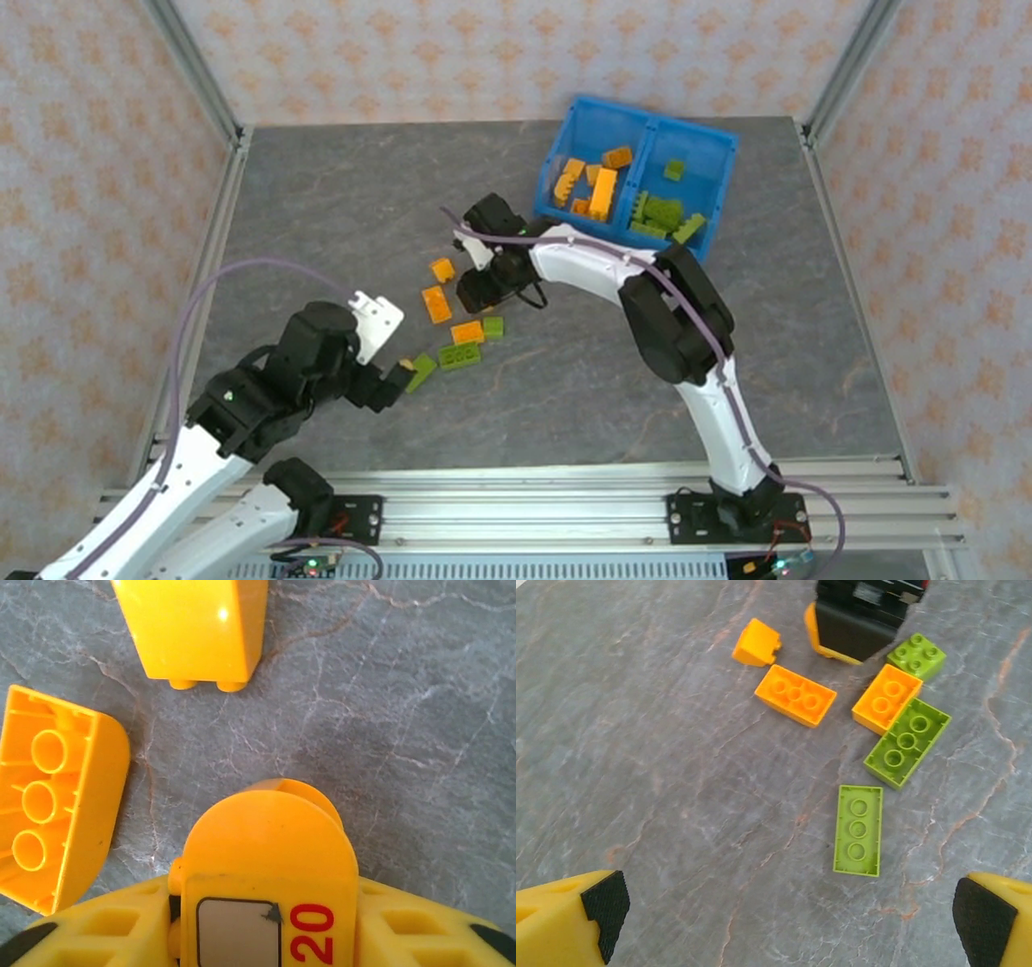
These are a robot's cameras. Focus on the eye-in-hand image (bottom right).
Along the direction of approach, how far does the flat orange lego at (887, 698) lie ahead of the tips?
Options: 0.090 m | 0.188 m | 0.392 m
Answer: 0.188 m
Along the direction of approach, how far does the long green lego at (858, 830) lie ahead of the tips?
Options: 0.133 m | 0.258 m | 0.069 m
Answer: 0.133 m
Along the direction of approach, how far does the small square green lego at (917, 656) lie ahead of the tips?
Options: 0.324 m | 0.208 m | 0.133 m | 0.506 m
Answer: 0.208 m
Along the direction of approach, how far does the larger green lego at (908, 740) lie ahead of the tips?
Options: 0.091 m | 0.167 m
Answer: 0.167 m
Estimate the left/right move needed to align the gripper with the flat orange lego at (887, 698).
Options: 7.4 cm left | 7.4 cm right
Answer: 7.4 cm right
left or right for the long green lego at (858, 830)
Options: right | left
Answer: right
